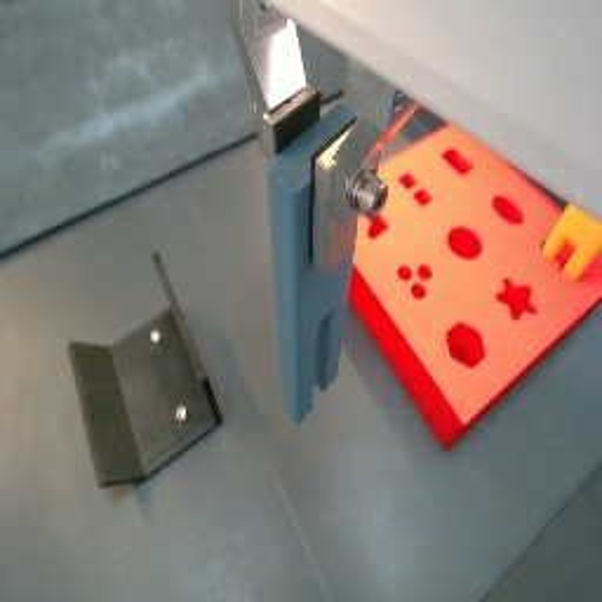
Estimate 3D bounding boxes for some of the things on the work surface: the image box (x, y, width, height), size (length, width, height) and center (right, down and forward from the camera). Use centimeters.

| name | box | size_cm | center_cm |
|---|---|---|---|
| black metal bracket | [71, 254, 150, 233] | [11.7, 10.6, 5.7] | [-15.0, 5.6, 34.4] |

